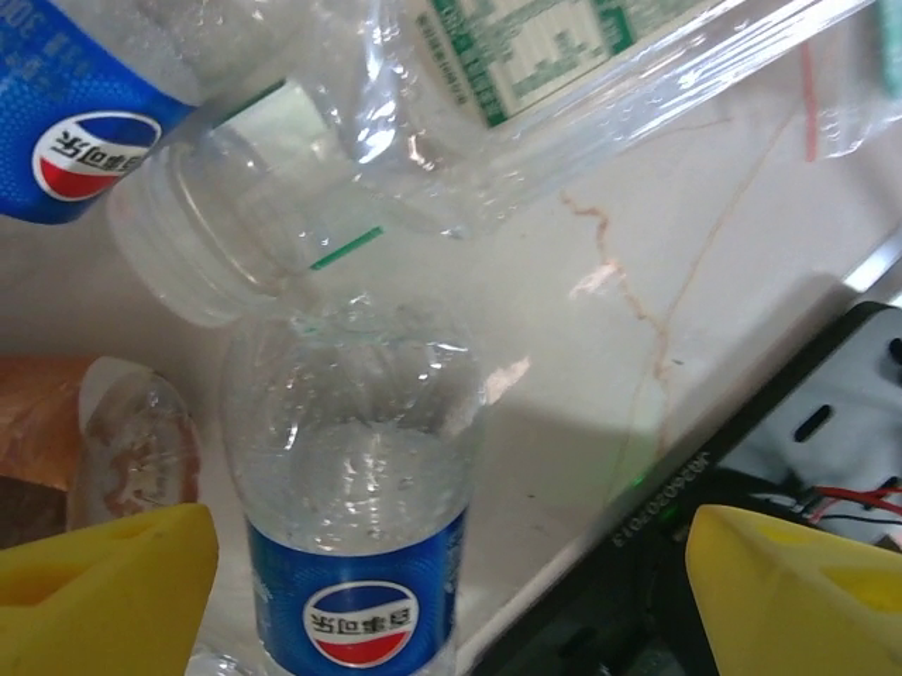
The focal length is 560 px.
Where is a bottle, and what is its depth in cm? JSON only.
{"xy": [340, 597], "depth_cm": 12.3}
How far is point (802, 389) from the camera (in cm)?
18.3
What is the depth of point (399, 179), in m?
0.113
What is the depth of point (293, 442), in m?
0.126
